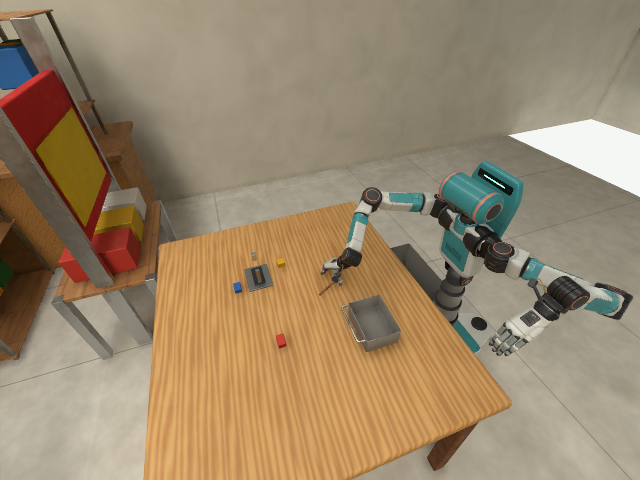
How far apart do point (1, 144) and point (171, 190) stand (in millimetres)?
2437

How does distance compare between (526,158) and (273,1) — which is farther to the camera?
(526,158)

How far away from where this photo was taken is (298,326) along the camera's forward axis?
4.475 ft

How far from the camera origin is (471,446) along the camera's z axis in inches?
68.49

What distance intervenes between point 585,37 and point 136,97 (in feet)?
19.085

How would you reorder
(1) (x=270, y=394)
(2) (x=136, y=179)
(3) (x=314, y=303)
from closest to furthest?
(1) (x=270, y=394), (3) (x=314, y=303), (2) (x=136, y=179)

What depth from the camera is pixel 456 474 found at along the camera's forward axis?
1645 millimetres

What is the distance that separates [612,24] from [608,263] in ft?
12.794

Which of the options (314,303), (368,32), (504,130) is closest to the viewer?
(314,303)

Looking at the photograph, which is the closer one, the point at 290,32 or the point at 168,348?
the point at 168,348

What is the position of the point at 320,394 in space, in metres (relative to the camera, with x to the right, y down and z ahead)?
(0.002, 0.565, 1.140)

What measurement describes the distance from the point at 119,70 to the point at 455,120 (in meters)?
4.107

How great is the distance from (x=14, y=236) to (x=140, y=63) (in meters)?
1.861

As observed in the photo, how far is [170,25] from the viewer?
2.786 metres

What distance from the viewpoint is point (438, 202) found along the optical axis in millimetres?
1478

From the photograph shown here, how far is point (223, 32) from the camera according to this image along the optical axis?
294.4 cm

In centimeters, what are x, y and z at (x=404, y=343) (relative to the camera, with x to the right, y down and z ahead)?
(34.9, 42.8, 128.7)

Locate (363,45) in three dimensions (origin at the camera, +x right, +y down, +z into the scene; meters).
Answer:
(0.479, -2.142, 3.431)

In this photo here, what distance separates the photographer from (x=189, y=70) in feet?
9.963

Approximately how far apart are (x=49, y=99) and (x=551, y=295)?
247.1cm

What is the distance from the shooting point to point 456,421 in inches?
41.68

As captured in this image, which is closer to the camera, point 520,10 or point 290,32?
point 290,32

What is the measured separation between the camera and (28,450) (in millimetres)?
1786
